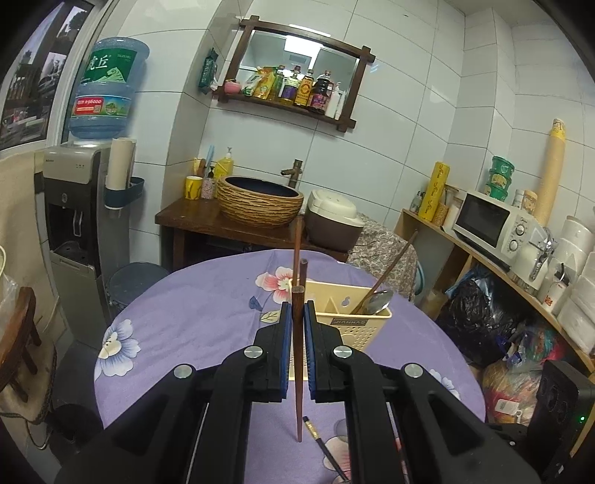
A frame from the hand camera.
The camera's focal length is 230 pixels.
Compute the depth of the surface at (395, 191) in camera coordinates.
1316 millimetres
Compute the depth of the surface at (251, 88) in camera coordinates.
898 millimetres
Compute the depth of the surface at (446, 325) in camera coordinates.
789 millimetres
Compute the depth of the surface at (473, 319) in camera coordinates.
667 millimetres
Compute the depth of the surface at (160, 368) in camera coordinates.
260 millimetres
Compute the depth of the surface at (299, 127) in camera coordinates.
1101 millimetres
